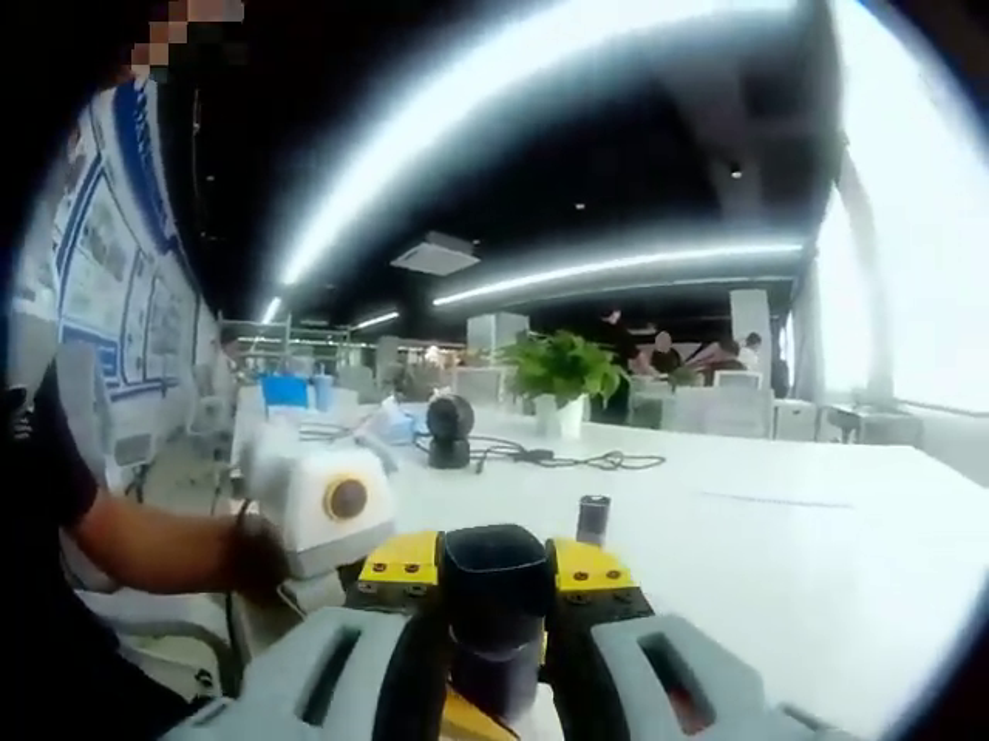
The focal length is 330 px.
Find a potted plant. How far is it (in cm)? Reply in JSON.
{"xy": [561, 369], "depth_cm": 90.0}
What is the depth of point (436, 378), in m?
5.439
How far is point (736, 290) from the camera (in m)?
3.998
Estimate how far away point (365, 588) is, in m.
0.064
